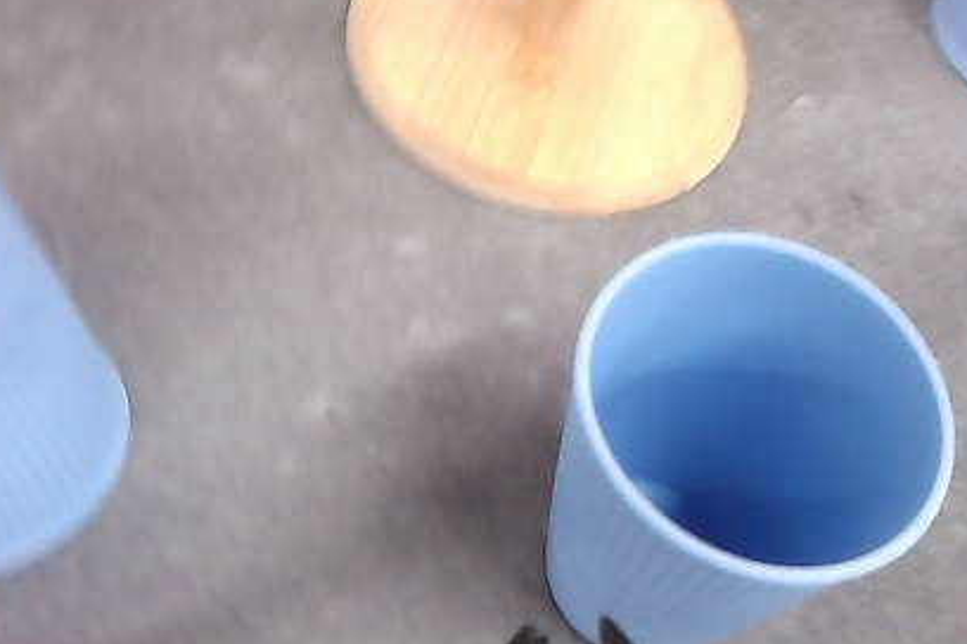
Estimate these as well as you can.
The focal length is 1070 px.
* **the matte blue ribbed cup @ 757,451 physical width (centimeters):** 8
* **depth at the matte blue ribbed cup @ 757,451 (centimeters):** 30
